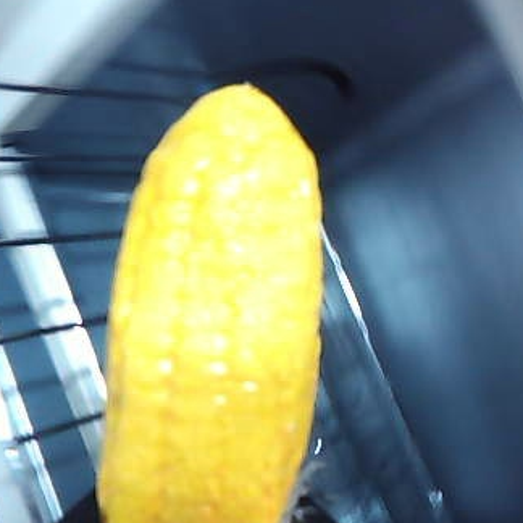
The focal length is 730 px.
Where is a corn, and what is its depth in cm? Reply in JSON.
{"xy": [213, 318], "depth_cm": 10.1}
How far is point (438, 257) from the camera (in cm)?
35.7
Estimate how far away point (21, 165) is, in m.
0.26
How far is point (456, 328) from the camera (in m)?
0.36
